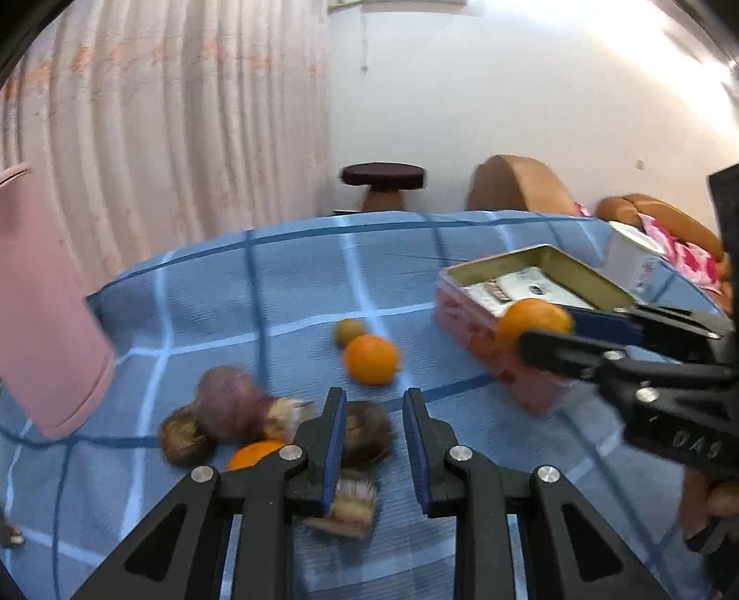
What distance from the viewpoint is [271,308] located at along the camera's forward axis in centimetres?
27.2

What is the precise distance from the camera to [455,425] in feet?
0.587

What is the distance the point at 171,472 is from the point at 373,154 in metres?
2.602

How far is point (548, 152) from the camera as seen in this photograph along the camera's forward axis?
6.418 feet

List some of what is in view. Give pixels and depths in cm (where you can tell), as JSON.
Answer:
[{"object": "partly hidden orange", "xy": [254, 454]}, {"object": "small green-brown fruit", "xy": [348, 330], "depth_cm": 23.6}, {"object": "purple fruit", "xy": [230, 403], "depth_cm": 15.0}, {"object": "brown round fruit", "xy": [364, 434], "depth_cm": 15.0}]

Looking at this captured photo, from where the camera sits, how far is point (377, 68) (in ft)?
6.145

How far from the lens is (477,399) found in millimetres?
197

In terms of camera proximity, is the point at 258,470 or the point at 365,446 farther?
the point at 365,446

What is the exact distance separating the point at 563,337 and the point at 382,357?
0.408 feet

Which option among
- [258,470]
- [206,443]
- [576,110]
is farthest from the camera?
[576,110]

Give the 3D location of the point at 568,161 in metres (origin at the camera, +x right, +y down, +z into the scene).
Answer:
(1.726, -1.252, 1.938)

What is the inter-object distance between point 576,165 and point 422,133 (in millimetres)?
1406

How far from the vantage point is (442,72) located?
1.802 meters

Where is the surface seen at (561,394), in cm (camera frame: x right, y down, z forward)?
(13.1, 6.2, 16.2)

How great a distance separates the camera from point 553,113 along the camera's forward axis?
5.684ft

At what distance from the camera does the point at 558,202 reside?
3.507 feet

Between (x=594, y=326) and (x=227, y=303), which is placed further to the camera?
(x=227, y=303)

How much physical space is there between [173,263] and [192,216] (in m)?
0.992
